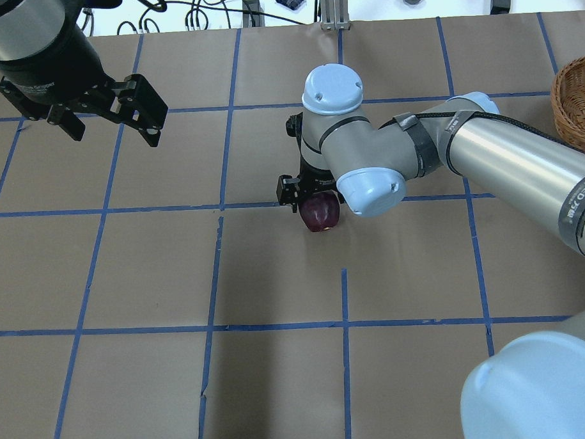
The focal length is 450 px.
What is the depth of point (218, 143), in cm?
95.3
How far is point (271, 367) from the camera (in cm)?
76.4
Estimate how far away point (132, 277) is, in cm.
84.1
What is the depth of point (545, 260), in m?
0.812
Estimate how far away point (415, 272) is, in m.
0.820
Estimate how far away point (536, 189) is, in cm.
39.7
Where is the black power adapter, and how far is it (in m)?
(500, 0), 1.154 m
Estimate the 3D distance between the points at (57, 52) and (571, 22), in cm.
107.6
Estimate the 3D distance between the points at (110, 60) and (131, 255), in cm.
51.6
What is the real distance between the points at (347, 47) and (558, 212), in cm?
78.4
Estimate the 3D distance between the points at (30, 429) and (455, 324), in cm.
73.5
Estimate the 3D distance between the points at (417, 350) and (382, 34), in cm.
71.4
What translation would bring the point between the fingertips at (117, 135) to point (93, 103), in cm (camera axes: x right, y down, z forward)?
1.8, -1.7, -8.7
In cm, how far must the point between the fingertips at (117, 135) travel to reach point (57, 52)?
16.3
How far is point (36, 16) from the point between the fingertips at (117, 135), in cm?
20.0
